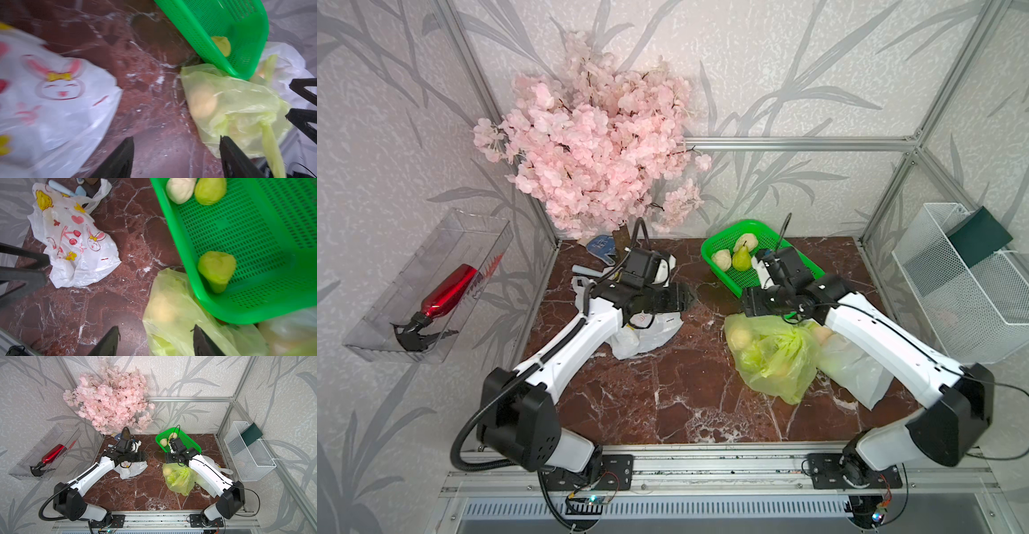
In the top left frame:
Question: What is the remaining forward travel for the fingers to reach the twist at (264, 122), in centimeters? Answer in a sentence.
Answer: Counting only the direction the gripper points, the twist at (264, 122) is ahead of the jaw tips by 13 centimeters.

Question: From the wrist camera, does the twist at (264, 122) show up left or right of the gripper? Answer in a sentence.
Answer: For alignment with the twist at (264, 122), the direction of travel is right.

